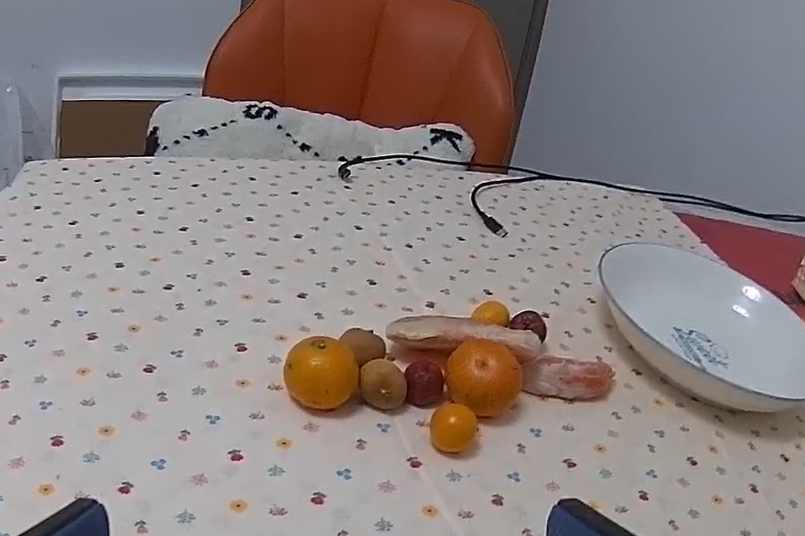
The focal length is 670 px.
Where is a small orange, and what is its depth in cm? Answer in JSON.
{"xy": [320, 368], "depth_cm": 34.2}
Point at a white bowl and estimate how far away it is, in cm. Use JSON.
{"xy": [697, 320], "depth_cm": 49.3}
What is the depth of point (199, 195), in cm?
56.1
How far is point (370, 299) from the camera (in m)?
0.46
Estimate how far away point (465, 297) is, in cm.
47.5
